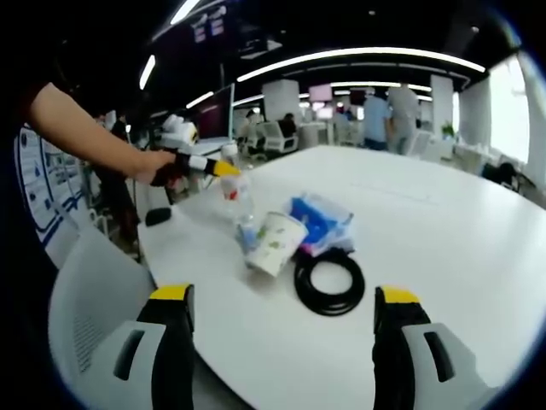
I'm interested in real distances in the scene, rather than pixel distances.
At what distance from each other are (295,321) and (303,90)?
6440 mm

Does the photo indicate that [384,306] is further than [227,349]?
No

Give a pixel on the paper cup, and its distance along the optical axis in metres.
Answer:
[274,243], 0.240 metres

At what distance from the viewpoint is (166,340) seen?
0.160 feet

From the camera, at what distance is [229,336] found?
7.02 inches

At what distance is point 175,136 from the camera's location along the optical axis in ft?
0.967

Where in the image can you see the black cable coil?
(330, 282)

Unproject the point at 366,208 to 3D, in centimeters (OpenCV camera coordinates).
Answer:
(20.9, 0.2, 40.8)

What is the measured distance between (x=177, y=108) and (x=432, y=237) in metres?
6.945

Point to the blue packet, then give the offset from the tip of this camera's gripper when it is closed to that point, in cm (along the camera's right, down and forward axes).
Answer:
(319, 221), offset (5.5, -3.2, 17.6)

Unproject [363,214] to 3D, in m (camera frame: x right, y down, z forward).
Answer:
(0.191, 0.015, 0.385)

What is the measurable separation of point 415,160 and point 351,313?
95.8cm

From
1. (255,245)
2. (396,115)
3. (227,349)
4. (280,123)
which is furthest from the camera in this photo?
(280,123)

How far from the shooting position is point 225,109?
2.038 feet

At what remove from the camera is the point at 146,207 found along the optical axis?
56.23 inches

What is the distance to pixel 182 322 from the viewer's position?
0.064 meters

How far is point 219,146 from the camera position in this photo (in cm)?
63.5

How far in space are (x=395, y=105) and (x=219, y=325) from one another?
9.052 feet

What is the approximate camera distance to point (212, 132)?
73.0 centimetres

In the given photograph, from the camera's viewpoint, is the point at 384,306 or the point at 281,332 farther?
the point at 281,332
